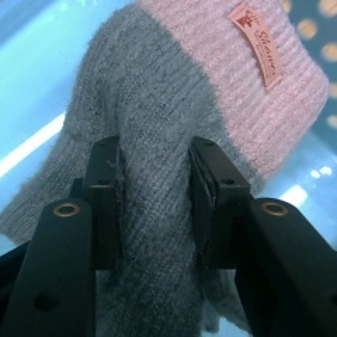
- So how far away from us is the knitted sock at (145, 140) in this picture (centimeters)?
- 9.6 centimeters
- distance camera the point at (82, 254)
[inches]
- 2.3 inches
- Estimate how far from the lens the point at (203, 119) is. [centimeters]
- 11.1 centimeters
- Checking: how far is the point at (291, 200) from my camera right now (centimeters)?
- 18.9 centimeters
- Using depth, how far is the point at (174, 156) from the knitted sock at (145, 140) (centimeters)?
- 1.1 centimeters
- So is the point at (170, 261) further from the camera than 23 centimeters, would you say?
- no
